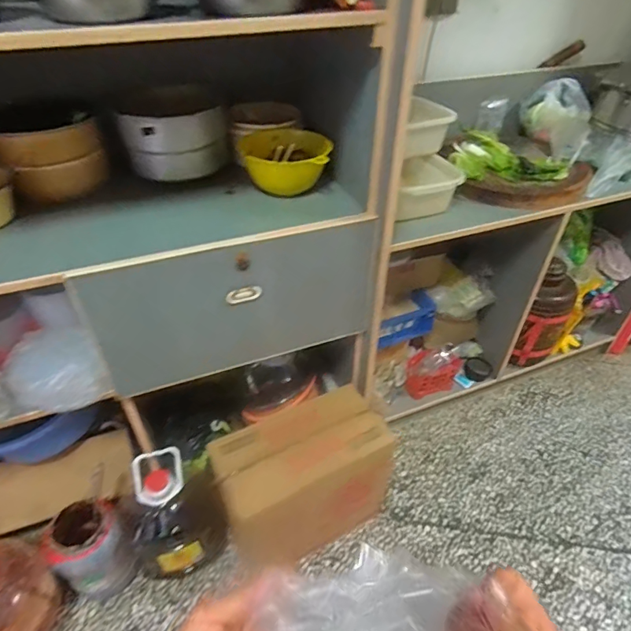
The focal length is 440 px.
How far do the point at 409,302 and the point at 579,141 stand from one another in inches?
24.82

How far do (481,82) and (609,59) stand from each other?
1.514 feet

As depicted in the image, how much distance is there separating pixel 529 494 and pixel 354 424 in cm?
68.9

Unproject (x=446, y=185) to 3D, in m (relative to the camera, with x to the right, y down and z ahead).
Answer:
(0.303, -0.301, 1.031)

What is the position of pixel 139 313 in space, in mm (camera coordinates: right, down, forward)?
(-327, -2, 829)

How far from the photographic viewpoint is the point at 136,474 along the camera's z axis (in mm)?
1066

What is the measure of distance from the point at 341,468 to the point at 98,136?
0.880m

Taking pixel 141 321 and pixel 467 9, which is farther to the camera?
pixel 467 9

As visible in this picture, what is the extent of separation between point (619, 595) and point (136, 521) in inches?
50.21

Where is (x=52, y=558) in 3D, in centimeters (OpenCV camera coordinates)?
(-59.1, 54.7, 99.3)

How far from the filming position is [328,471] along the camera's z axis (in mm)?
1004

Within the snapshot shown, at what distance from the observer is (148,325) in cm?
85.0

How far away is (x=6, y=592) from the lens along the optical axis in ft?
3.003

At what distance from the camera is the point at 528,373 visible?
1712 millimetres

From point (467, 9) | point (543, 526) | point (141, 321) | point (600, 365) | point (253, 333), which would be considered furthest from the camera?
point (600, 365)

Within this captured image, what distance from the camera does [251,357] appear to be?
3.322 ft

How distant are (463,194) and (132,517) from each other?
3.865 feet

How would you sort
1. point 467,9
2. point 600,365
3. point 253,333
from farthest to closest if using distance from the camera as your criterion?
point 600,365, point 467,9, point 253,333

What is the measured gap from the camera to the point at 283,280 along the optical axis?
0.921 meters

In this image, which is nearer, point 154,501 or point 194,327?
point 194,327

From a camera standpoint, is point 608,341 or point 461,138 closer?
point 461,138

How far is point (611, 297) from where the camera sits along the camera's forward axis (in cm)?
160.5

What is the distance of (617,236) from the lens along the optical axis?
1602mm
